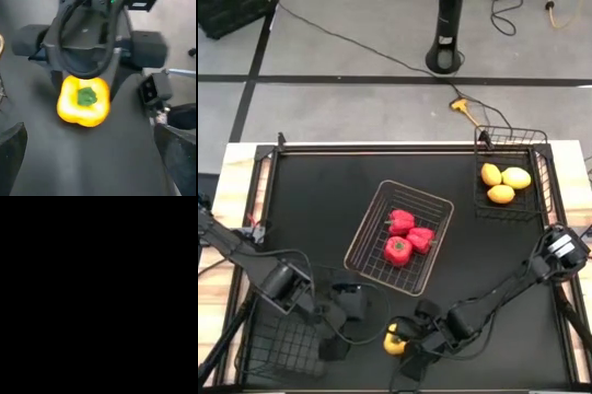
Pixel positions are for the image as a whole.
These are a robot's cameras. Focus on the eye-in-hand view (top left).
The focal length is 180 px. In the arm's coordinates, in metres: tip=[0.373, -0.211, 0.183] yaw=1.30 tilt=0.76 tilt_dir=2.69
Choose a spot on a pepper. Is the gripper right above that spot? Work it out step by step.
Pepper: pixel (84, 100)
Going straight down, the gripper lands at: (63, 157)
Offset right in the image ~ 0.019 m
Offset up in the image ~ 0.066 m
Image right, in the arm's axes = (cos(yaw), sin(yaw)) = (cos(1.30), sin(1.30)) = (0.267, 0.964)
Image up, in the arm's axes = (-sin(yaw), cos(yaw)) = (-0.964, 0.267)
Move = offset right * image right + offset up * image up = 0.019 * (0.267, 0.964) + 0.066 * (-0.964, 0.267) = (-0.059, 0.036) m
Goal = tip + move = (0.373, -0.211) + (-0.059, 0.036) = (0.314, -0.175) m
Length of the move = sqrt((-0.059)**2 + 0.036**2) = 0.069 m
Lined up (within 0.02 m)? 0.069 >= 0.02, so no
